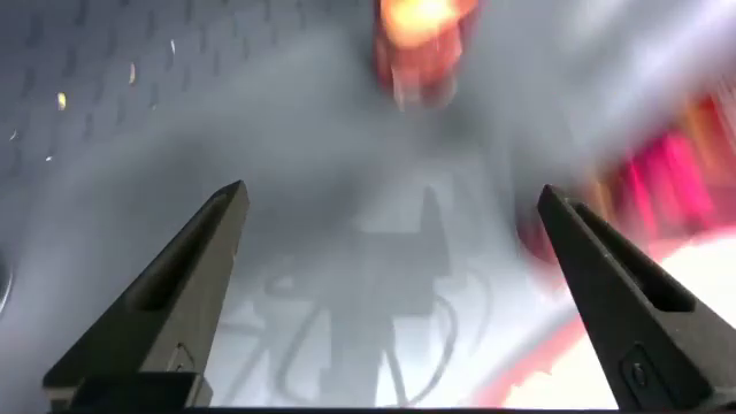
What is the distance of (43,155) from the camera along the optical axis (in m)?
0.28

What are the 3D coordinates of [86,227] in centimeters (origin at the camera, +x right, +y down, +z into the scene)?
(-19.6, 0.9, 26.1)

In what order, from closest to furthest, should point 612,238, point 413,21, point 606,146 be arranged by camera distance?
point 612,238 < point 413,21 < point 606,146

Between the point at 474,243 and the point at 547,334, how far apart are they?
0.07m

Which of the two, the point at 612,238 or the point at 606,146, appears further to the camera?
the point at 606,146

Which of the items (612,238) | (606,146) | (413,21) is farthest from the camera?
(606,146)

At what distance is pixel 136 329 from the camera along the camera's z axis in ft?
0.24

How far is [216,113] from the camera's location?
0.29 meters

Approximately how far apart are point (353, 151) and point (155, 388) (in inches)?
9.04

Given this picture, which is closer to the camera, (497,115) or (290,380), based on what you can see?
(290,380)

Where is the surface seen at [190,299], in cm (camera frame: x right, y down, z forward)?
(-4.2, 2.0, 8.8)

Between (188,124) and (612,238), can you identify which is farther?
(188,124)

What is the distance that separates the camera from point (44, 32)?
0.22 m

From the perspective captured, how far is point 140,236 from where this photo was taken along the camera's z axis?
259 mm

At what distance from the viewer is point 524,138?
27.3 cm

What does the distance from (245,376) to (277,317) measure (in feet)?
0.13

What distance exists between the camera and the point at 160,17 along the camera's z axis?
0.25 m

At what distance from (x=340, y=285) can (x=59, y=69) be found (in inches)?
8.93

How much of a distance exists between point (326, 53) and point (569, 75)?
0.628ft

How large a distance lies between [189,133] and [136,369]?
9.95 inches

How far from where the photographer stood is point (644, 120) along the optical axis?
10.93 inches

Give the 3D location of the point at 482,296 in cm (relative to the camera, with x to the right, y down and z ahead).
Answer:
(7.3, 5.3, 24.3)

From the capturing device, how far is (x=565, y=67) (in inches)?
11.51
